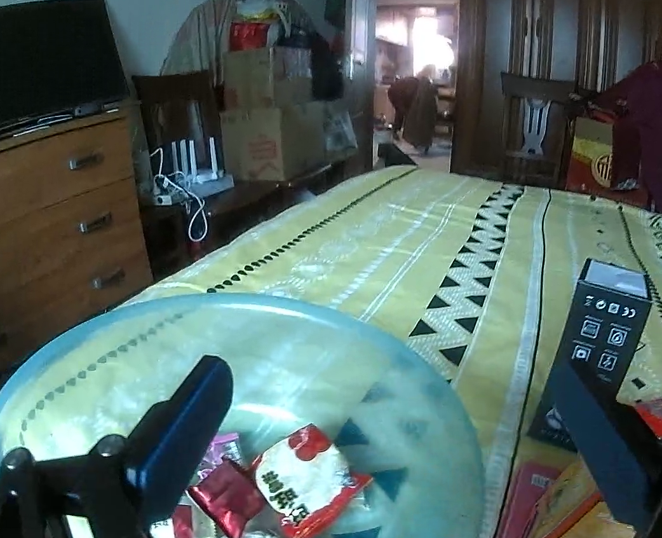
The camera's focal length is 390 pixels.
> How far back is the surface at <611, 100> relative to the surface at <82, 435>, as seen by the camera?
Estimated 0.98 m.
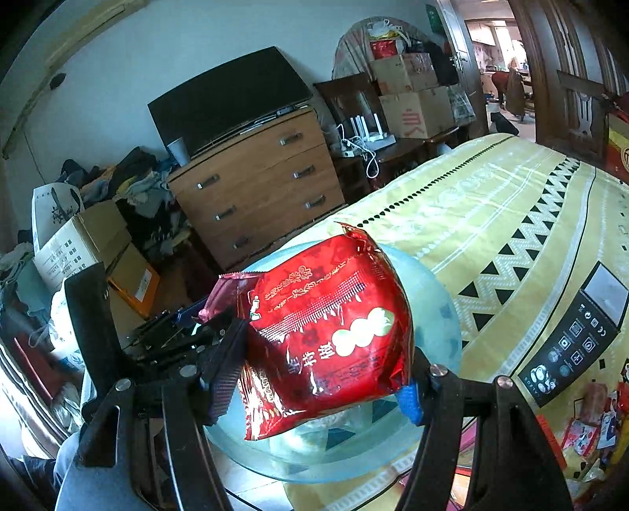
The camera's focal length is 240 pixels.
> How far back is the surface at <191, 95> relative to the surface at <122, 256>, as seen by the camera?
Estimated 0.23 m.
